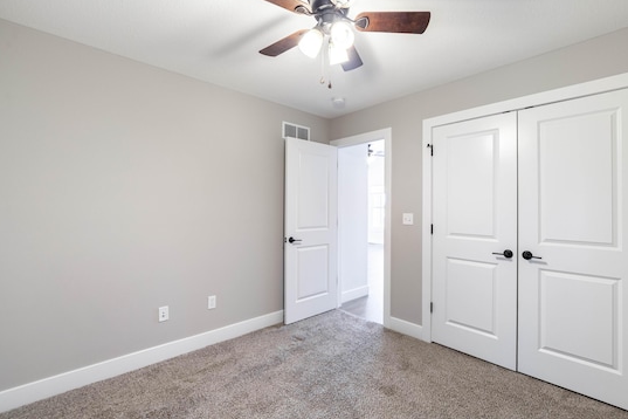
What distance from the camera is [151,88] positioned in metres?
2.63

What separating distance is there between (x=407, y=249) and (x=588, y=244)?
4.79 ft

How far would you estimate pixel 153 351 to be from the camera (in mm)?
2659

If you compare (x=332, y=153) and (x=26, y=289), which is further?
(x=332, y=153)

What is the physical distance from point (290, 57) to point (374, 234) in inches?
321

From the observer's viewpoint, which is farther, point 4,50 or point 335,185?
point 335,185

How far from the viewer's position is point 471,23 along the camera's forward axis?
1845 mm

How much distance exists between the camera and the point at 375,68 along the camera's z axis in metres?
2.48

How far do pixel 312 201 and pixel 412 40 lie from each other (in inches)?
79.2

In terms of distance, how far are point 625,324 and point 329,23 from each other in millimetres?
2624

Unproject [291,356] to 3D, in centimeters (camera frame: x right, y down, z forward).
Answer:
(-18, 128, 268)

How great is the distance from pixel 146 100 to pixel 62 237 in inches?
47.9

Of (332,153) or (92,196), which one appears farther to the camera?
(332,153)

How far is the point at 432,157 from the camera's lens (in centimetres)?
284

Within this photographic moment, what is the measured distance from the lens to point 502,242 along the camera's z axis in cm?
239

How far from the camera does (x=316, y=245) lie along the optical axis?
3.62 m

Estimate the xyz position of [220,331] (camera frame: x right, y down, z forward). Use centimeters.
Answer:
(-89, 118, 303)

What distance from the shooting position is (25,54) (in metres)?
2.13

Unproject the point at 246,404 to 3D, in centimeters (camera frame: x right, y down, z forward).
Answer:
(-44, 128, 207)

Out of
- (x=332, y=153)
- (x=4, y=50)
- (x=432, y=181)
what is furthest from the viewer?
(x=332, y=153)

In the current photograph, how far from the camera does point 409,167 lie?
3.04 meters

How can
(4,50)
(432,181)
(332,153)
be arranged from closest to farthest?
(4,50) < (432,181) < (332,153)

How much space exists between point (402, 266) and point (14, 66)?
3.43 meters
